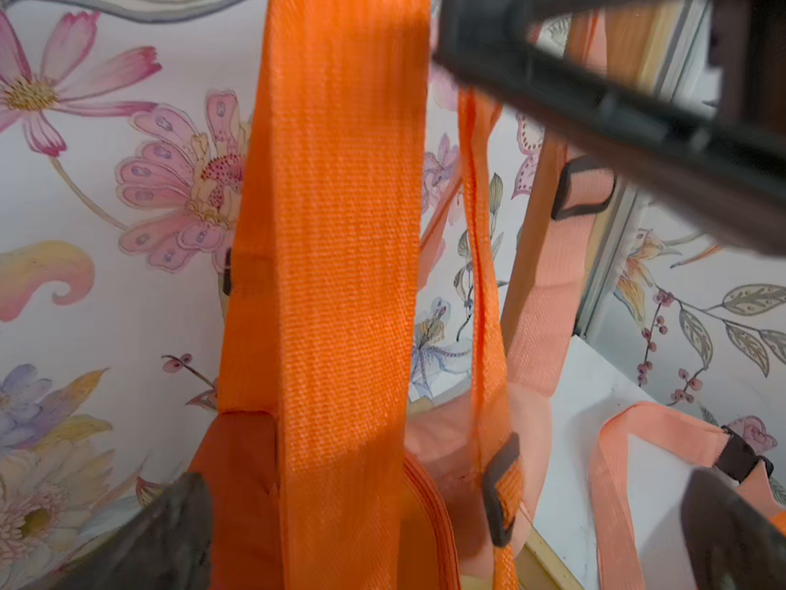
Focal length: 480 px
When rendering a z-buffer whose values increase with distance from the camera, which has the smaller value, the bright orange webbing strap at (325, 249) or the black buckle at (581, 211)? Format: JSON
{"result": "the bright orange webbing strap"}
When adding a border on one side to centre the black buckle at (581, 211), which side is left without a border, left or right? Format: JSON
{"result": "left"}
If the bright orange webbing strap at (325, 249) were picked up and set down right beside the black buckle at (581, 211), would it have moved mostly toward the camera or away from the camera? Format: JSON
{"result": "away from the camera"}
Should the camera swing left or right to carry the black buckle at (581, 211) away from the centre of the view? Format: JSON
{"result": "left"}
